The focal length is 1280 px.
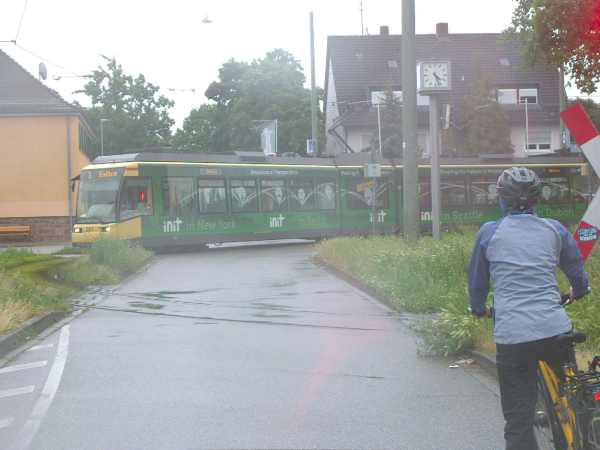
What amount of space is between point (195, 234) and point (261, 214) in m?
3.63

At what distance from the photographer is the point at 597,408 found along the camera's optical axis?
5414 mm

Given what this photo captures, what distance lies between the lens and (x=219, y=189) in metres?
43.5

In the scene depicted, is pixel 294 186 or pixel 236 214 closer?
pixel 236 214

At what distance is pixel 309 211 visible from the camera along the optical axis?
47.9 m

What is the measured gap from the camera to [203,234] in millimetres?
42947

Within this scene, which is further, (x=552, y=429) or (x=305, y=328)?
(x=305, y=328)

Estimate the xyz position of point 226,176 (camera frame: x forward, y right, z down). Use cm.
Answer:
(4392, -252, -167)

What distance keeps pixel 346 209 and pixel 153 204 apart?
35.0 feet

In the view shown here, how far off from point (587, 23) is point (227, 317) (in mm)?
21621

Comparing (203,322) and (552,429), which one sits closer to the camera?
(552,429)

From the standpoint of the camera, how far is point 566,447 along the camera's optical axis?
6.29 m

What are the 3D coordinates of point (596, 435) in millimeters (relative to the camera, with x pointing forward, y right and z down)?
(5623, 1289, 910)

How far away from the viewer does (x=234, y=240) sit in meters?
44.5

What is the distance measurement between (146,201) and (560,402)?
36.3m

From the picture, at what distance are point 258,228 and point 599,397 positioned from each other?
39969 mm

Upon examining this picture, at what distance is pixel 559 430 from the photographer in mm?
6611

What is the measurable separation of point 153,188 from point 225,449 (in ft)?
115

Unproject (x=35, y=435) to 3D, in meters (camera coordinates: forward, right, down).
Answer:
(8.48, -1.75, 1.39)

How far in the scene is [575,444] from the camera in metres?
5.71

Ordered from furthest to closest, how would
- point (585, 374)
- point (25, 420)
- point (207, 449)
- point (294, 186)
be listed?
point (294, 186) → point (25, 420) → point (207, 449) → point (585, 374)

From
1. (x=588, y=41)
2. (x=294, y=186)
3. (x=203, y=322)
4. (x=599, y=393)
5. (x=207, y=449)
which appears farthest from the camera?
(x=294, y=186)

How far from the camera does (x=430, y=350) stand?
12187mm
